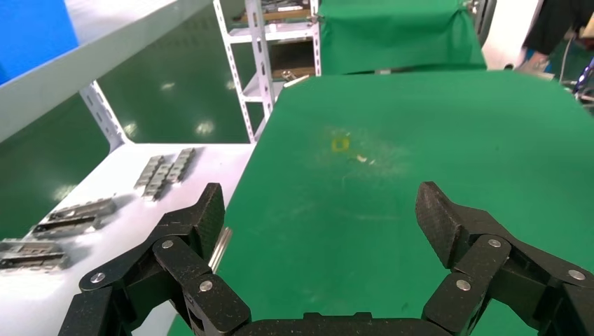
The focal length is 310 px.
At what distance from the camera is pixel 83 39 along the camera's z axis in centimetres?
24.3

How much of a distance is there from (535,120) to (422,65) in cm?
98.7

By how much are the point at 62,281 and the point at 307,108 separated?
2.012 ft

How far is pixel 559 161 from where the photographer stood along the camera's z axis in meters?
0.494

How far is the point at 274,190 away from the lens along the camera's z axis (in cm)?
52.0

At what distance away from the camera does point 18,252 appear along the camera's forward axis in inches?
24.01

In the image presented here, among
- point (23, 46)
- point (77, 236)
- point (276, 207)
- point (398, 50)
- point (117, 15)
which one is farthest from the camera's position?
point (398, 50)

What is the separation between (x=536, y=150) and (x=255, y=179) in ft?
1.607

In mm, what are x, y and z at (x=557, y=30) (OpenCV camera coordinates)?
(1578, -859, 1836)

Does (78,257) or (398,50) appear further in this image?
(398,50)

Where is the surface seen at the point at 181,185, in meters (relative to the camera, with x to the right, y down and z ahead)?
(-0.298, 0.036, 0.782)

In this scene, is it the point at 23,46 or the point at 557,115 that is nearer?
the point at 23,46

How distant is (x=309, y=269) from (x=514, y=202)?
1.034 ft

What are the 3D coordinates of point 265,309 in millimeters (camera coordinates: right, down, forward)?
(-40, 171, 376)

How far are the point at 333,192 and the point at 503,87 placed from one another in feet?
1.621

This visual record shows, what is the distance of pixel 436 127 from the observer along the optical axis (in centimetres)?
59.7

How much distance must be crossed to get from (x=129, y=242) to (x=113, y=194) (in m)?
0.200

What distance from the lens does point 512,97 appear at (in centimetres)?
64.8

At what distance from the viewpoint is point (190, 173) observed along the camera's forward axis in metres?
0.818

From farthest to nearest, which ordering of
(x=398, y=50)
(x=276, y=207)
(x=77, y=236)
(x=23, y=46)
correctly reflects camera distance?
(x=398, y=50), (x=77, y=236), (x=276, y=207), (x=23, y=46)

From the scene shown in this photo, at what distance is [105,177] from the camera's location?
2.782 ft

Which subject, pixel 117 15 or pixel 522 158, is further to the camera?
pixel 522 158

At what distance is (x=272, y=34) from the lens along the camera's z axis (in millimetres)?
1765
